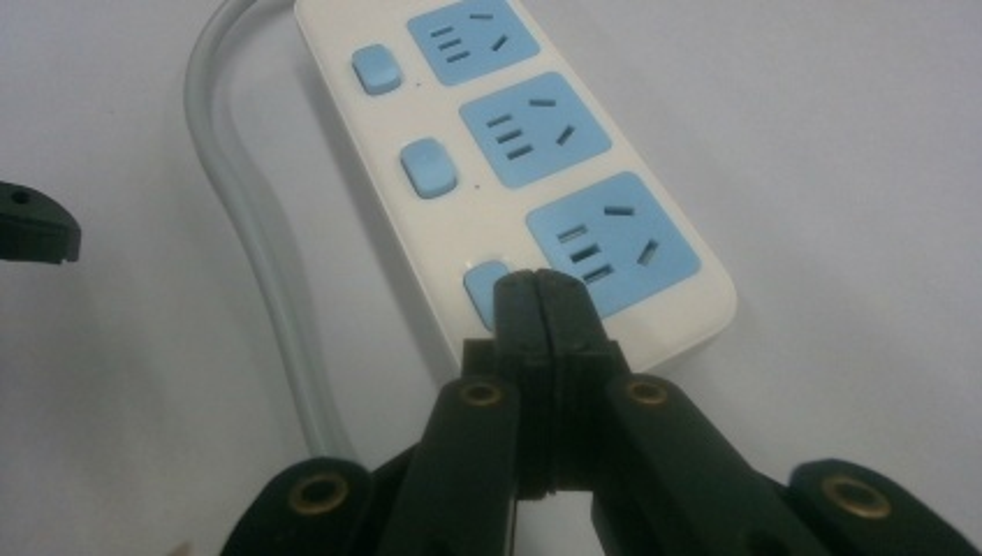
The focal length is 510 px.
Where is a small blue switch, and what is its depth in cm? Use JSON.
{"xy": [376, 68], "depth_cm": 15.3}
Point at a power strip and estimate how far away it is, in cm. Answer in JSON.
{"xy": [517, 184], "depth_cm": 13.7}
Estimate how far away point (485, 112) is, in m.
0.148
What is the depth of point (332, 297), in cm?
15.6
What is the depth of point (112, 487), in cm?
13.4
